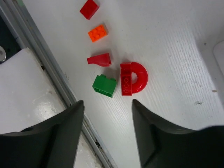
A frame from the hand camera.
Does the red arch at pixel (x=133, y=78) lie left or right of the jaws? right
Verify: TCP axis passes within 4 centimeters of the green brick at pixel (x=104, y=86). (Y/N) Y
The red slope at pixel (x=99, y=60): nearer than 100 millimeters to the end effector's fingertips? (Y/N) Y
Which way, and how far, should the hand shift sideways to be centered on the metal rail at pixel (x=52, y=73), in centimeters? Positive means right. -10.1
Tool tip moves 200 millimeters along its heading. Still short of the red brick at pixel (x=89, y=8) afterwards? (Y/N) N
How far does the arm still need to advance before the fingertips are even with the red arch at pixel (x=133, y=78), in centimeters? 6.5
